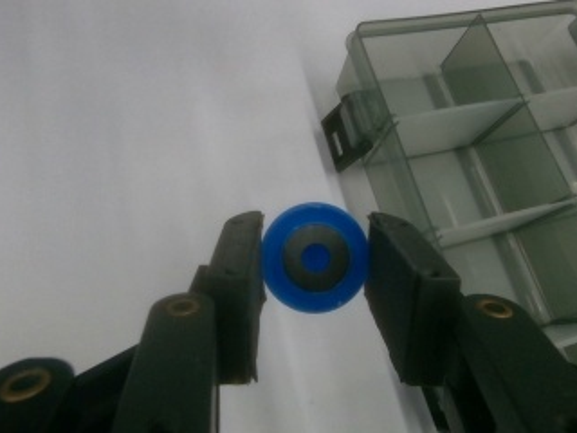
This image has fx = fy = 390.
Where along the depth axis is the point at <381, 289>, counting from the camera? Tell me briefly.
Roughly 8 centimeters from the viewpoint.

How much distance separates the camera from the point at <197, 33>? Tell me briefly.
The depth is 21 centimeters.

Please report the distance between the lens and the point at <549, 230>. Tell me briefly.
18 centimeters from the camera.

